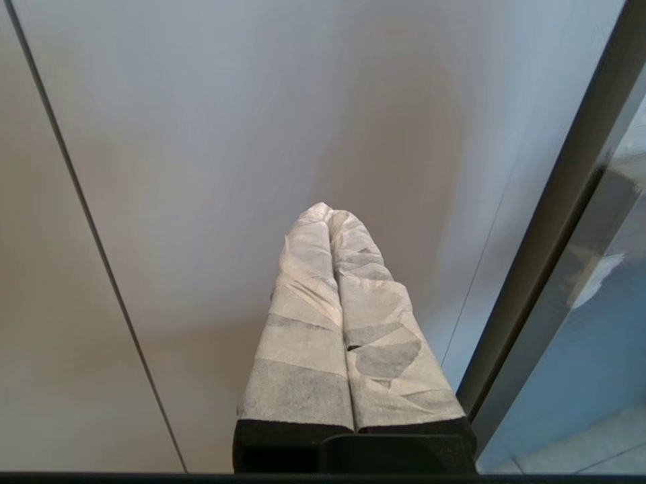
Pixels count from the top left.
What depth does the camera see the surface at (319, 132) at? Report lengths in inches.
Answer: approximately 14.8 inches
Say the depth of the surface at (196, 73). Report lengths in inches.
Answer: approximately 12.0 inches
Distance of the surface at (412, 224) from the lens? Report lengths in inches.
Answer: approximately 19.8 inches
